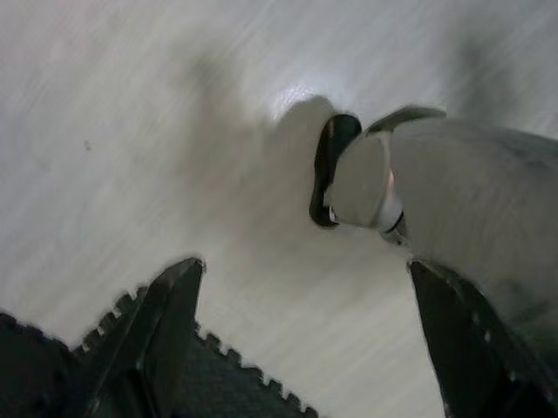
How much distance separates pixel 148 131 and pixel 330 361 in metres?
0.528

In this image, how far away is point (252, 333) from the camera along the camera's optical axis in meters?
0.656

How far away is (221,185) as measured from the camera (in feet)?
1.937

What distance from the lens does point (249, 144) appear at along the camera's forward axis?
0.576 m

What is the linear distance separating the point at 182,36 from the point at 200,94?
8.5cm

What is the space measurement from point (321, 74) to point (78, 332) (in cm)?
62.0

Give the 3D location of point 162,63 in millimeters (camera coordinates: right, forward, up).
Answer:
(-179, 534, 218)

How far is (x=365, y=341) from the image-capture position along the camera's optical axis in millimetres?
672

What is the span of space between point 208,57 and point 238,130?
0.379 ft

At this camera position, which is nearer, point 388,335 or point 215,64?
point 215,64

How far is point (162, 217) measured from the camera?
1.960 feet

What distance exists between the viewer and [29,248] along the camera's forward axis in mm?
608

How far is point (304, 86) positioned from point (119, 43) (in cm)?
28.1

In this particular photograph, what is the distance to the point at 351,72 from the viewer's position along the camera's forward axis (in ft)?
1.823

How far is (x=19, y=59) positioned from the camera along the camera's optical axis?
527 mm

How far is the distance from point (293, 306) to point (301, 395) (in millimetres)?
192

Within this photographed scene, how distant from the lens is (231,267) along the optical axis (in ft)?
2.048

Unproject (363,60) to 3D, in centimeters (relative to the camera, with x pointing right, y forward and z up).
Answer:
(12.5, 55.1, 22.8)

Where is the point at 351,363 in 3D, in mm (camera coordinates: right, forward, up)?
(134, 685, -299)
